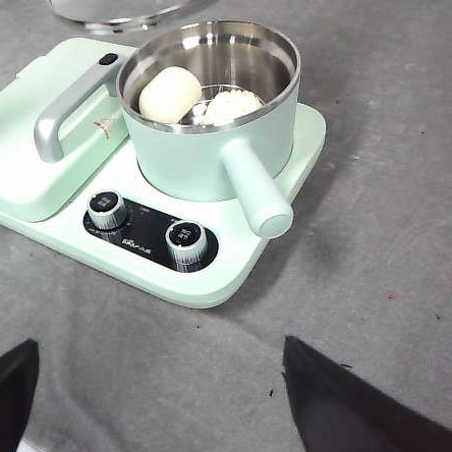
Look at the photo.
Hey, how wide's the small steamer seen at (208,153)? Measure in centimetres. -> Best guess: 14cm.
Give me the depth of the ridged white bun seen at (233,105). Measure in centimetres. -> The camera is 40cm from the ridged white bun seen at (233,105).
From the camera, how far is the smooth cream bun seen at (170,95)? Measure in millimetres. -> 418mm.
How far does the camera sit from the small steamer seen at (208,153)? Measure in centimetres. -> Somewhere near 37cm.
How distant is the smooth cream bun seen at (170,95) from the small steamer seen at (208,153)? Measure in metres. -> Around 0.08m.
